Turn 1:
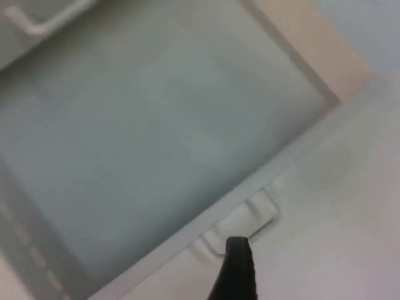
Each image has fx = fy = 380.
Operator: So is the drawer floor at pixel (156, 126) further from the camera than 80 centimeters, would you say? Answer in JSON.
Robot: {"result": false}
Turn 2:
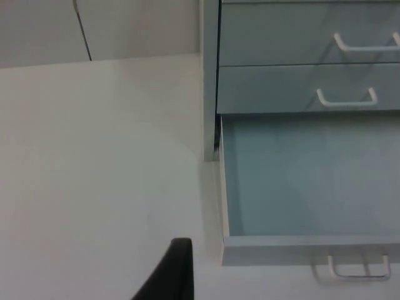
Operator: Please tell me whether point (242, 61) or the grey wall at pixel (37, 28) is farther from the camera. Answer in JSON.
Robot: {"result": "grey wall at pixel (37, 28)"}
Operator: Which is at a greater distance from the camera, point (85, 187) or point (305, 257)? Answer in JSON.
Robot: {"result": "point (85, 187)"}
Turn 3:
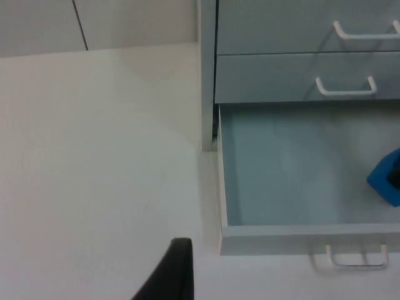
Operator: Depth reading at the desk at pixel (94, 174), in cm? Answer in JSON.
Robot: {"result_cm": 53.9}
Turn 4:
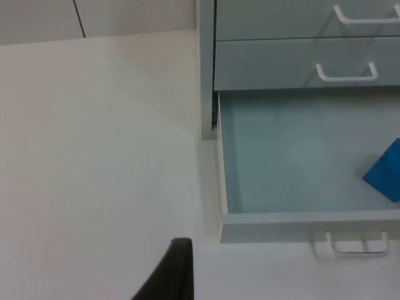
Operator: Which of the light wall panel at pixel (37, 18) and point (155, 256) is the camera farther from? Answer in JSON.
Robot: {"result": "light wall panel at pixel (37, 18)"}
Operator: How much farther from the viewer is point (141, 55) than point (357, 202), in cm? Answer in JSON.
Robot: {"result_cm": 17.6}
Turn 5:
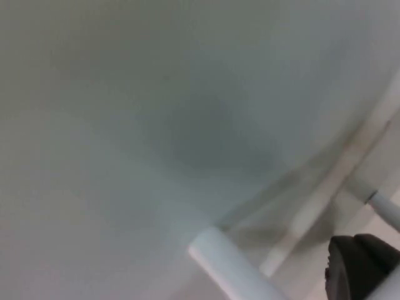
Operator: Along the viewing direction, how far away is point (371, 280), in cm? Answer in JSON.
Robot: {"result_cm": 8.9}
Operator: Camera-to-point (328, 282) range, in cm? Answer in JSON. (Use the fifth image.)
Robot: {"result_cm": 12.1}
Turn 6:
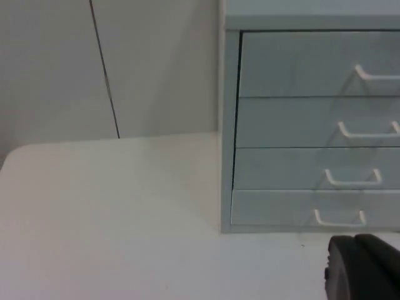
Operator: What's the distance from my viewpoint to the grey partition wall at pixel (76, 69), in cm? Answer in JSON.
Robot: {"result_cm": 66.8}
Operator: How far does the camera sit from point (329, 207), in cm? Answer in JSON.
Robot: {"result_cm": 55.7}
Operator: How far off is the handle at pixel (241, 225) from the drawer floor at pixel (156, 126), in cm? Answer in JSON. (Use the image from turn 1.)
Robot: {"result_cm": 12.2}
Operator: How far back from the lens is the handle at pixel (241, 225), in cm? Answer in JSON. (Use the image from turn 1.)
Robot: {"result_cm": 33.5}
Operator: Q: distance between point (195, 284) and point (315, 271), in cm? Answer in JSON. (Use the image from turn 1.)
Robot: {"result_cm": 10.0}
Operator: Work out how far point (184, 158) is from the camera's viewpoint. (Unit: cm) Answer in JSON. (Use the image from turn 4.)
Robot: {"result_cm": 54.2}
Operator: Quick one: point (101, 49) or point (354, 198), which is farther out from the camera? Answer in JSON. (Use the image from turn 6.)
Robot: {"result": "point (101, 49)"}
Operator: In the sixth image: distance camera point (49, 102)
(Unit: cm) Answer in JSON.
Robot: {"result_cm": 70.6}
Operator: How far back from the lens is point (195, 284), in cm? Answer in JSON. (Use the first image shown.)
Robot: {"result_cm": 32.3}
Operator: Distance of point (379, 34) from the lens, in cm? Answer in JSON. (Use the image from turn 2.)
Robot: {"result_cm": 41.4}
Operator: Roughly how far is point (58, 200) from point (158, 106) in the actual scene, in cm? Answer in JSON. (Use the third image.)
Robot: {"result_cm": 21.5}
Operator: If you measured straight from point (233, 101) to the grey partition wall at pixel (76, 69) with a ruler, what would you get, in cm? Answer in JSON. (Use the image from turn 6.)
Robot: {"result_cm": 35.4}
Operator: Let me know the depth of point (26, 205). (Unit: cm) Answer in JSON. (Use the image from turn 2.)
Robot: {"result_cm": 51.9}
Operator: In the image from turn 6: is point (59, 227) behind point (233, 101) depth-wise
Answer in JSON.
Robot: {"result": true}
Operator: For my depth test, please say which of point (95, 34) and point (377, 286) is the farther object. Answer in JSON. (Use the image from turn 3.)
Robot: {"result": "point (95, 34)"}
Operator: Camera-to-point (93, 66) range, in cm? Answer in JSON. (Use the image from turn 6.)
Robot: {"result_cm": 66.7}
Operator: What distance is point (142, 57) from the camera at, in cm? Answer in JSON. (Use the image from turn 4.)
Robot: {"result_cm": 67.1}
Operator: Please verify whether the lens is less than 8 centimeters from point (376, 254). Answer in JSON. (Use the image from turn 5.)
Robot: {"result": false}
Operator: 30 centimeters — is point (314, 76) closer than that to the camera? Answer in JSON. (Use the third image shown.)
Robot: {"result": false}
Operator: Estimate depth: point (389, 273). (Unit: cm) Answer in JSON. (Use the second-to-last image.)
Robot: {"result_cm": 9.3}
